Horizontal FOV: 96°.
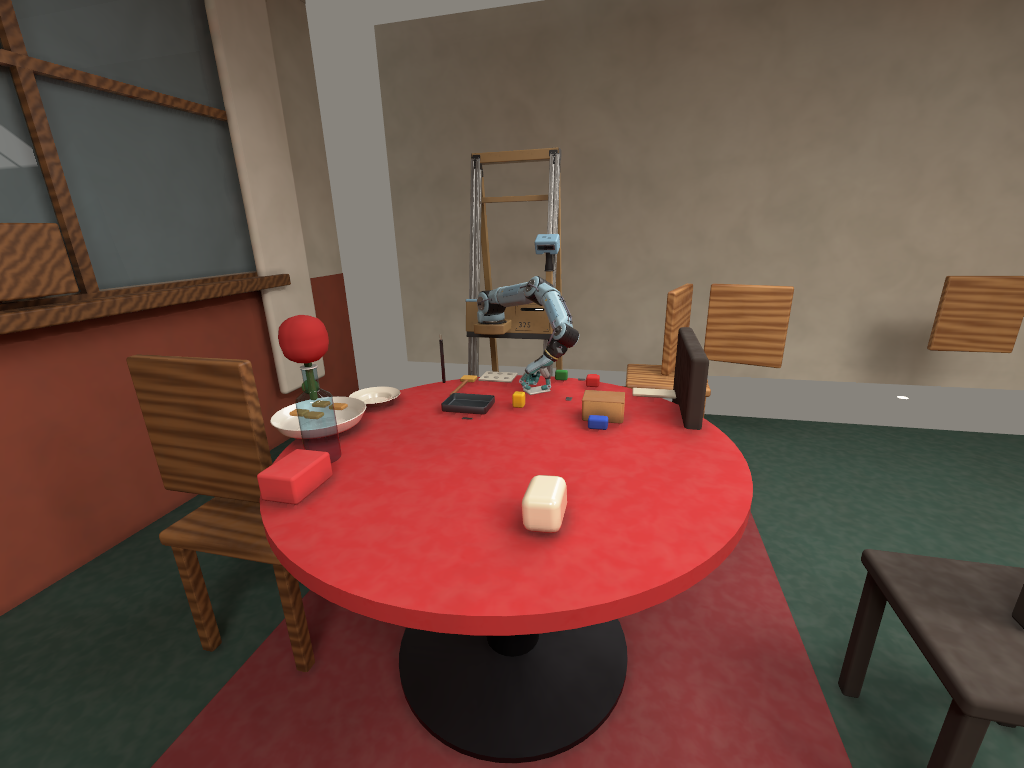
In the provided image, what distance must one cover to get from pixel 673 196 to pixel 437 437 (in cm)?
351.1

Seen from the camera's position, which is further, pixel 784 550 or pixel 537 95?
pixel 537 95

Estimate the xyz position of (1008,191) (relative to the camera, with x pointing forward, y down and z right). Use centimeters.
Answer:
(341.6, -141.7, 365.6)

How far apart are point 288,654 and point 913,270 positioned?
486.1cm

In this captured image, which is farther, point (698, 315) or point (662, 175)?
point (698, 315)

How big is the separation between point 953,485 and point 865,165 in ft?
8.24

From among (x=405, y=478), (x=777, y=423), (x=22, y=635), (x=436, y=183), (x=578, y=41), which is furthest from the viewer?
(x=436, y=183)

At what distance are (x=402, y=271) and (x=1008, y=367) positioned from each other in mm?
5354

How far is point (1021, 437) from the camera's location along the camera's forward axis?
298.2cm

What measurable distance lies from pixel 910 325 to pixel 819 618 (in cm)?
335.2

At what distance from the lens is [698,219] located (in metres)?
3.97

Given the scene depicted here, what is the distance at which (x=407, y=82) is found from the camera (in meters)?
4.21

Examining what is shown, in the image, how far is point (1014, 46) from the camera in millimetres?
3171

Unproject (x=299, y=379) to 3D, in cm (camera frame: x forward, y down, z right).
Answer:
(316.5, -3.1, -145.0)

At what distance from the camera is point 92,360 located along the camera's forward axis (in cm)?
203.2

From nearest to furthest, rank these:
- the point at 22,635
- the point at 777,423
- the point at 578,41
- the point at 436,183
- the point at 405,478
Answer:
the point at 405,478 → the point at 22,635 → the point at 777,423 → the point at 578,41 → the point at 436,183

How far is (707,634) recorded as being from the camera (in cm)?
159.7

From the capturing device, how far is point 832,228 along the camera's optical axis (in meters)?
3.76

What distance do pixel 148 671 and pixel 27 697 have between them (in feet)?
1.08

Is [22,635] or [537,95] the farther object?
[537,95]

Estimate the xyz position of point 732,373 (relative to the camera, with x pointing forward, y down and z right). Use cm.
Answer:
(430.2, -9.7, 204.4)

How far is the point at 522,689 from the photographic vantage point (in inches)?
54.80

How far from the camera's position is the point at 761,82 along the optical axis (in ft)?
11.72
